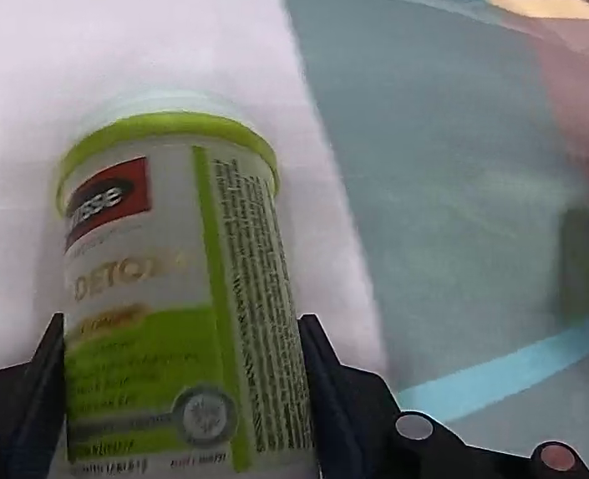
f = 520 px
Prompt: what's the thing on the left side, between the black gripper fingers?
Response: a supplement bottle

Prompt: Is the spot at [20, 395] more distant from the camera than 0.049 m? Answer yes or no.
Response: yes

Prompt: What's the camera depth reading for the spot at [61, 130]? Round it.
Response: 0.15 m

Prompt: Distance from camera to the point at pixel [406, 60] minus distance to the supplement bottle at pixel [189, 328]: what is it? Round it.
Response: 0.13 m

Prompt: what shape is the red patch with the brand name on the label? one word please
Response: rectangle

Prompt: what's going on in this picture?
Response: a black gripper is around a white and green detox supplement bottle, over a surface with patches of white, grey-green and light blue.

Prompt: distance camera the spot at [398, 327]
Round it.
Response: 0.17 m

